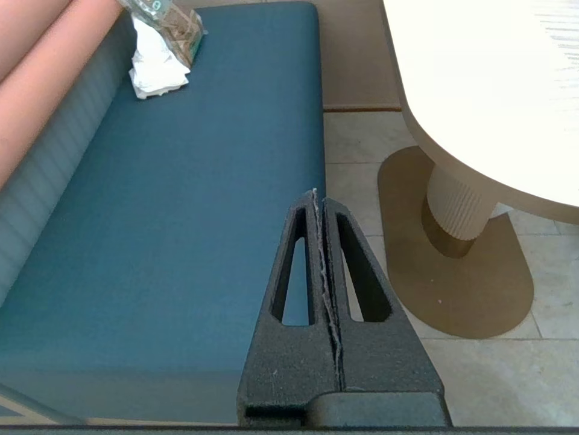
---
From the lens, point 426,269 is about 103.2 centimetres away.
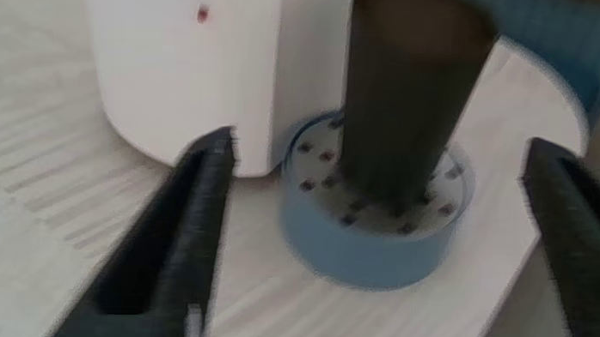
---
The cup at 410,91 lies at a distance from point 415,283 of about 13.5 centimetres.
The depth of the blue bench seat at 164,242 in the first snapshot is 61.7 centimetres.
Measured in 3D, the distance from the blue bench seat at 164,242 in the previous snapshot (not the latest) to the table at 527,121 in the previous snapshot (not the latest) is 50.0 centimetres.
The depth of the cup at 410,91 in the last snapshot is 27.5 centimetres.
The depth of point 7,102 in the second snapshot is 44.5 centimetres.
